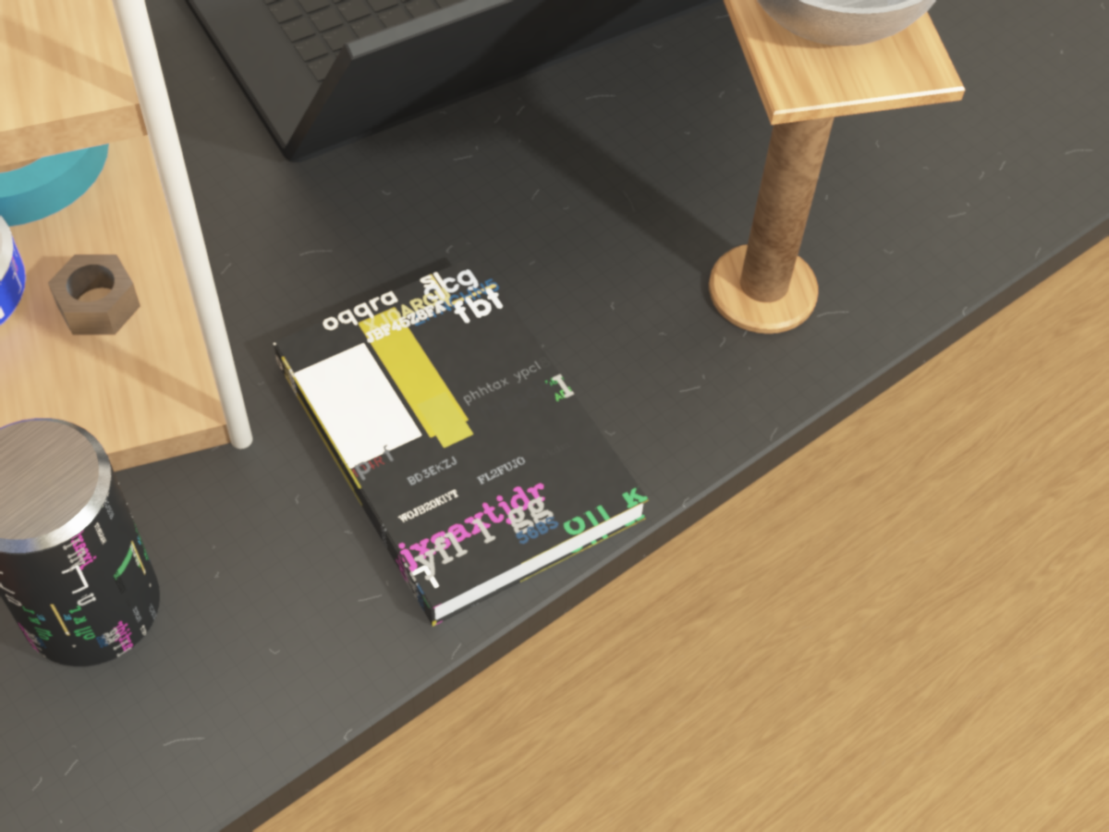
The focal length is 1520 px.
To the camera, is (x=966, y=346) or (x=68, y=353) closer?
(x=68, y=353)

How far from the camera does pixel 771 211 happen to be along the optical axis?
2.574 ft

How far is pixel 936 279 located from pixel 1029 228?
0.236ft

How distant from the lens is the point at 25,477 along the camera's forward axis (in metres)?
0.637

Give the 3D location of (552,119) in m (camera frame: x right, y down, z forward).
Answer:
(-0.001, -0.180, 0.926)

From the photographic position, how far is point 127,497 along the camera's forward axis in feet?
2.536

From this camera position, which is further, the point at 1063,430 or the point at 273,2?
the point at 1063,430

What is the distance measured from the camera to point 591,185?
0.898 meters

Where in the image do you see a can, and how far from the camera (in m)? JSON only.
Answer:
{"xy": [70, 546], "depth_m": 0.631}

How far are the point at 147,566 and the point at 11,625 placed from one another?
3.16 inches

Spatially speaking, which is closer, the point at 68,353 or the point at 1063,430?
the point at 68,353

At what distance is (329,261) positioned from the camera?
86.1 cm

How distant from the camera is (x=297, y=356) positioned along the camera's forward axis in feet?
2.626

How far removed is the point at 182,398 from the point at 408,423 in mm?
118

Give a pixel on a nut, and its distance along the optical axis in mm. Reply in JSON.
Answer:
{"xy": [90, 278], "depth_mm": 815}

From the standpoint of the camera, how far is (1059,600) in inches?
68.95

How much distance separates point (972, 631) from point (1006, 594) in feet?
0.218

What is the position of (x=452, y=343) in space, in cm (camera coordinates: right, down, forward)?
(-5.4, -3.8, 80.8)

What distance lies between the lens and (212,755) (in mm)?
700
